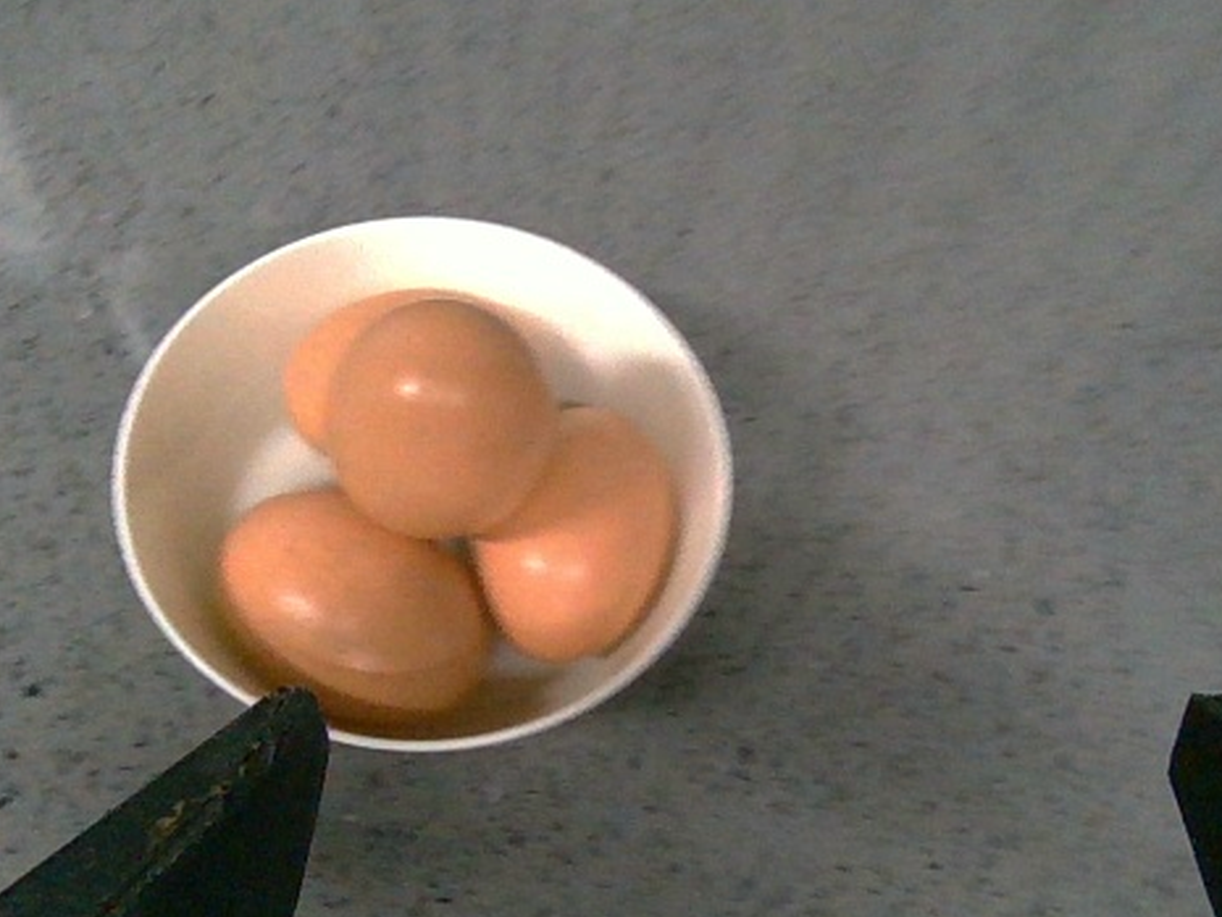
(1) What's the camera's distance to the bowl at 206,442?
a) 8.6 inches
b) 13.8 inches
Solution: a) 8.6 inches
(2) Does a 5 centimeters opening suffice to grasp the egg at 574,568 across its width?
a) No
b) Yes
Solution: b) Yes
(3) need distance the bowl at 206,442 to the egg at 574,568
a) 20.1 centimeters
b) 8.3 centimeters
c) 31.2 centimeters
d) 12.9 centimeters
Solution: b) 8.3 centimeters
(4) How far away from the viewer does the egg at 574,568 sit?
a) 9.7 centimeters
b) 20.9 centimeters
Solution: b) 20.9 centimeters
